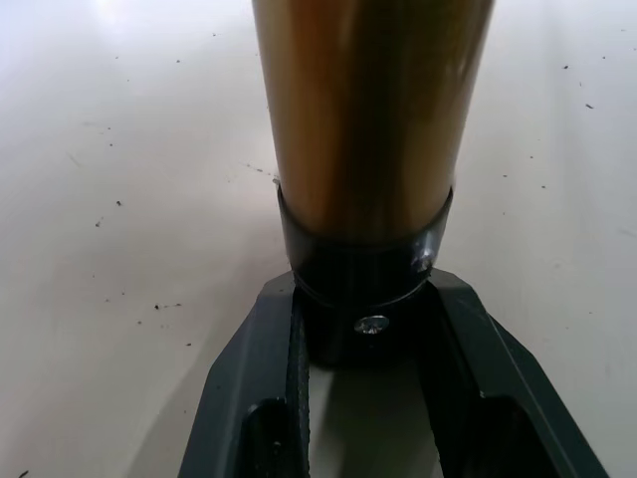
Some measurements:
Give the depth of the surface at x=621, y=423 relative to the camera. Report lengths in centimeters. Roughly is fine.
9 centimeters
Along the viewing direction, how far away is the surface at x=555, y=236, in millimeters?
124 millimeters
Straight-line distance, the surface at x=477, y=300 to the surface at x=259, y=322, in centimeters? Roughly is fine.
4 centimeters
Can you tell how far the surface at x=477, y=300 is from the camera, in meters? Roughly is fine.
0.07 meters
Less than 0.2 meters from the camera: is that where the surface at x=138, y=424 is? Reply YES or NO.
YES
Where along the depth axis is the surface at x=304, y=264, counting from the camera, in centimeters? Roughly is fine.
7 centimeters
